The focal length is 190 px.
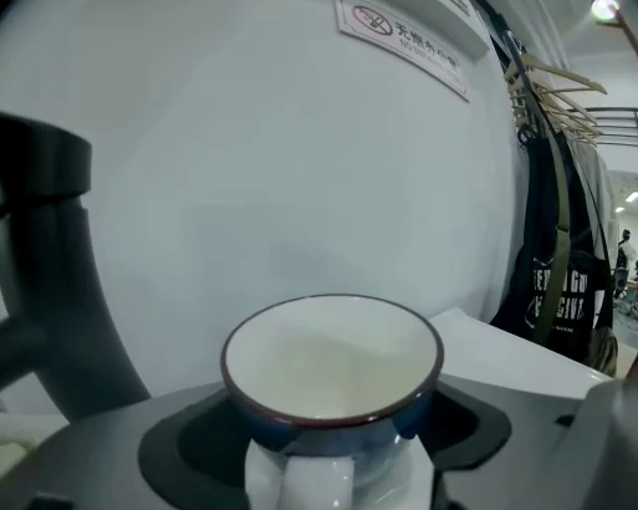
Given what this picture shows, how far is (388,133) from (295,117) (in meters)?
0.098

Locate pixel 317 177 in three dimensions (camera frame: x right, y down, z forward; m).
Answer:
(-0.001, -0.066, 0.155)

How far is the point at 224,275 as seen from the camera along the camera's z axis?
0.135 meters

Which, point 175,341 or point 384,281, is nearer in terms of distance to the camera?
point 175,341

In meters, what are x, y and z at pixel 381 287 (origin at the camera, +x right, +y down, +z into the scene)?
(0.065, 0.034, 0.187)

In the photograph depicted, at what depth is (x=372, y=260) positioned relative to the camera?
18.0 centimetres

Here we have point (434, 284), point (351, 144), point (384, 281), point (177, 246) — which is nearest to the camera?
point (177, 246)

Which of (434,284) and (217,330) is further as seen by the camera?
(434,284)

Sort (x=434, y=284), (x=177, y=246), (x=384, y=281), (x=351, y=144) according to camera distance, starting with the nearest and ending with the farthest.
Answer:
(x=177, y=246) < (x=351, y=144) < (x=384, y=281) < (x=434, y=284)

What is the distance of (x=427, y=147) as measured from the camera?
0.197 m

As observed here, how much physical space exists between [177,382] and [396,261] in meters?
0.243

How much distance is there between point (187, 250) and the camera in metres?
0.124

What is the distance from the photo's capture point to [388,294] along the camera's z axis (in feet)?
0.628

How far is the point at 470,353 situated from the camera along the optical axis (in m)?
0.154

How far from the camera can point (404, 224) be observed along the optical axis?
19.1 centimetres

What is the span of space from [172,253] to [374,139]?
0.666 feet

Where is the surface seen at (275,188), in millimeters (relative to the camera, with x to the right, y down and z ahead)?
(-34, -52, 144)

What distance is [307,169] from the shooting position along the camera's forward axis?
15.2cm

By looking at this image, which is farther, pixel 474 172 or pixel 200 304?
pixel 474 172

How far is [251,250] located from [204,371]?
113 millimetres

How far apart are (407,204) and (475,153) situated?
0.203 metres

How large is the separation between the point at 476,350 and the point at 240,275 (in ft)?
0.853

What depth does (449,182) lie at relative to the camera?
0.215 metres
